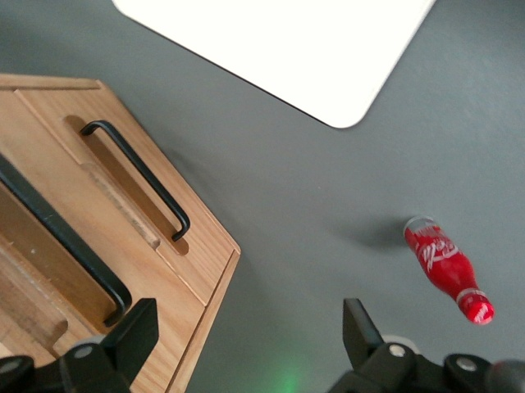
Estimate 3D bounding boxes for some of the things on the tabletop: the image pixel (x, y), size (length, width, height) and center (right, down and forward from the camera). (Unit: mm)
- red coca-cola bottle: [443, 263]; [43, 37, 191]; [225, 78, 400] mm

